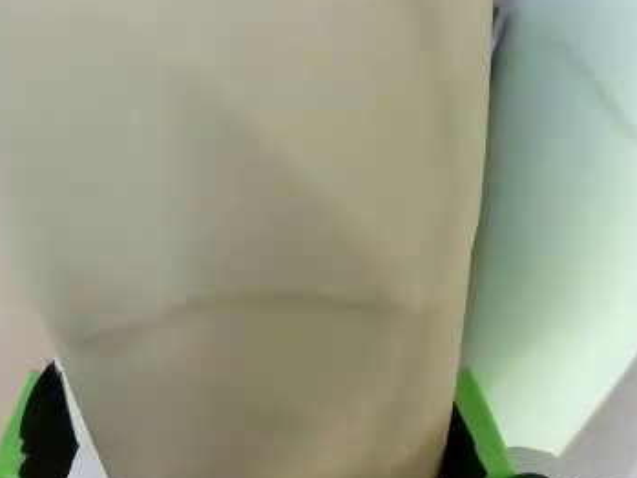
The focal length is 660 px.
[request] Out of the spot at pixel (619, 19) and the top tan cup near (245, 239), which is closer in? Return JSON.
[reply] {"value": "top tan cup near (245, 239)"}
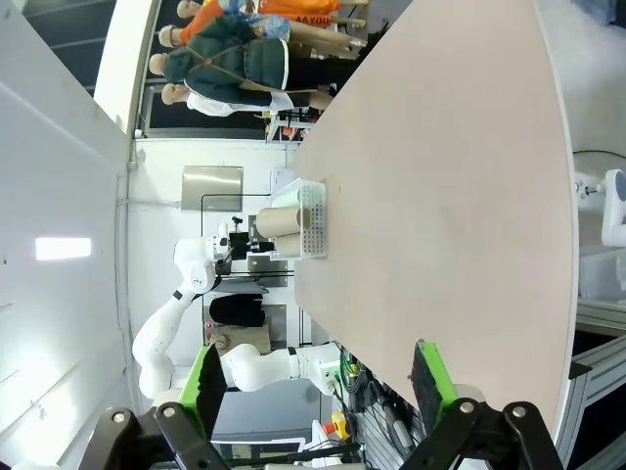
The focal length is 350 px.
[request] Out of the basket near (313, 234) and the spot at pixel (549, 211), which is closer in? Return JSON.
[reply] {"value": "spot at pixel (549, 211)"}
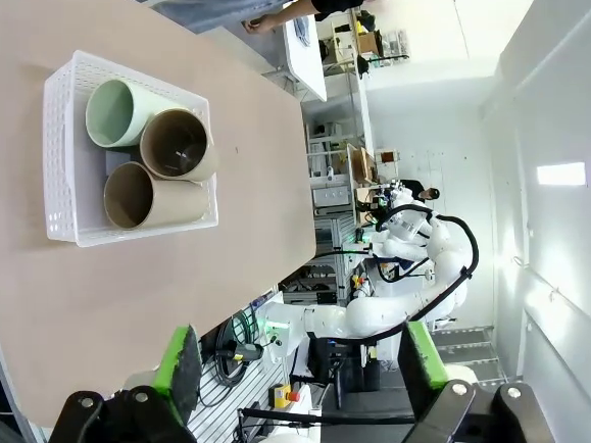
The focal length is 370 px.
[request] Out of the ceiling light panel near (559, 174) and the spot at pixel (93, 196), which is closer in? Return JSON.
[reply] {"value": "spot at pixel (93, 196)"}
